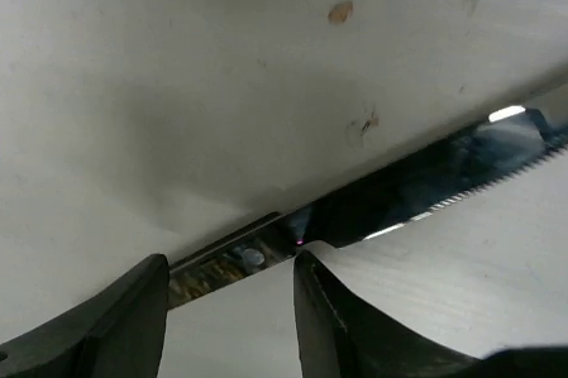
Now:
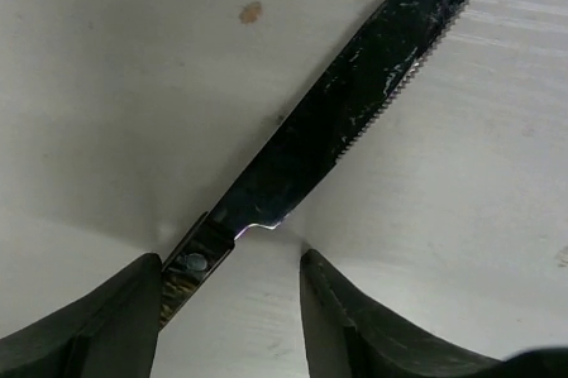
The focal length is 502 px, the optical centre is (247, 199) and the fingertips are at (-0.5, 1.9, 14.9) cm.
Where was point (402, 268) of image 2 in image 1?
[494, 281]
